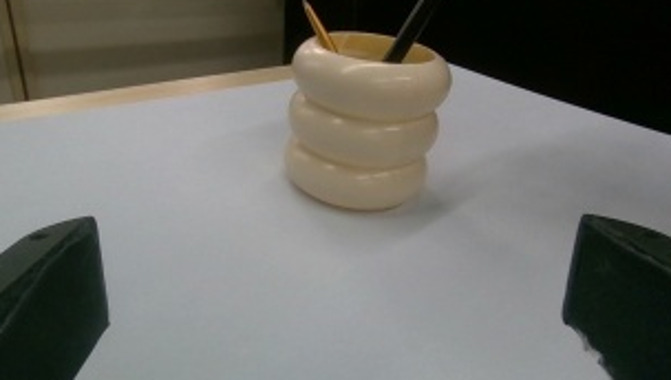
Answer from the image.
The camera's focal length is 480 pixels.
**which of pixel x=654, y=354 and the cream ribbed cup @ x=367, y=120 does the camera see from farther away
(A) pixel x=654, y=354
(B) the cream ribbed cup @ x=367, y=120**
(B)

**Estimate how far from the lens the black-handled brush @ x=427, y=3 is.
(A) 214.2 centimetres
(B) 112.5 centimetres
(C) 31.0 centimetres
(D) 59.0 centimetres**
(C)

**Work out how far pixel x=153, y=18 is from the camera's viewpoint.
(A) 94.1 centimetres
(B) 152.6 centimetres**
(B)

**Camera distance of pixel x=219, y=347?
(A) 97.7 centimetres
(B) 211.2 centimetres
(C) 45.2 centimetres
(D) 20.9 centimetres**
(D)

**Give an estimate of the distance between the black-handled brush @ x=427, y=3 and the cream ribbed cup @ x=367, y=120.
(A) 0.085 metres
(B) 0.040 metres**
(A)

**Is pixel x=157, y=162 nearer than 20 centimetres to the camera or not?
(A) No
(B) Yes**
(A)

